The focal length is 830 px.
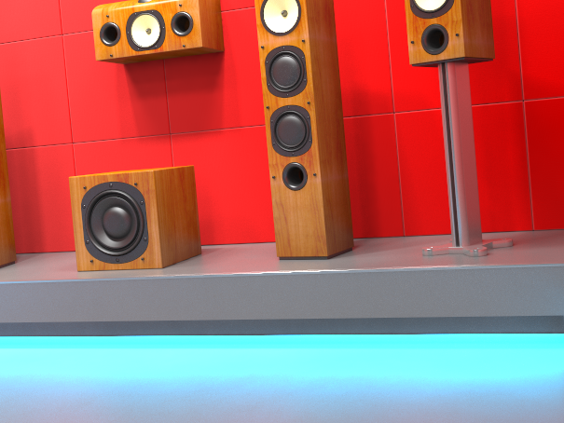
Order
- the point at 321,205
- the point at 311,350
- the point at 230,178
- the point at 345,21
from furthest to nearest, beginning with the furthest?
the point at 230,178
the point at 345,21
the point at 321,205
the point at 311,350

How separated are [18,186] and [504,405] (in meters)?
2.69

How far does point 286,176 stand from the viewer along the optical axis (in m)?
2.93

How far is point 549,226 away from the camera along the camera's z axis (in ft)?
10.4

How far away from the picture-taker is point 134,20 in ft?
11.1

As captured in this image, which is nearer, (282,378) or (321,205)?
(282,378)

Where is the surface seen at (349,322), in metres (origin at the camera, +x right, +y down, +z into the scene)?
(0.23, 0.38, 2.84)

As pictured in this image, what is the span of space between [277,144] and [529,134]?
985mm

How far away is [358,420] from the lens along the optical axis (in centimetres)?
197

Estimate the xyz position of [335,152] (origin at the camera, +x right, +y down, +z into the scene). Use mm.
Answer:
(191, -214, 2970)

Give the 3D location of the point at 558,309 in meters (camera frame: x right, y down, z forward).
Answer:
(0.80, 0.28, 2.42)

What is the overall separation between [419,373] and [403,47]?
1.46 meters

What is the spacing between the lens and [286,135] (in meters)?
2.90

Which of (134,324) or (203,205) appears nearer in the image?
(134,324)

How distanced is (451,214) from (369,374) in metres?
0.69

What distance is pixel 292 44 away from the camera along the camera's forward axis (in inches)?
112

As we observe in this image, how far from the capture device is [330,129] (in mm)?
2943

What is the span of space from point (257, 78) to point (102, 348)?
4.22 feet

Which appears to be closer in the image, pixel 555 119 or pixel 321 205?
pixel 321 205

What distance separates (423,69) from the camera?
10.6 feet

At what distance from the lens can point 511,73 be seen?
3.14m

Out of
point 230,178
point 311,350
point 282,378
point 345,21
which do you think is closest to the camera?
point 282,378

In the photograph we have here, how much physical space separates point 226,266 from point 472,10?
121 centimetres
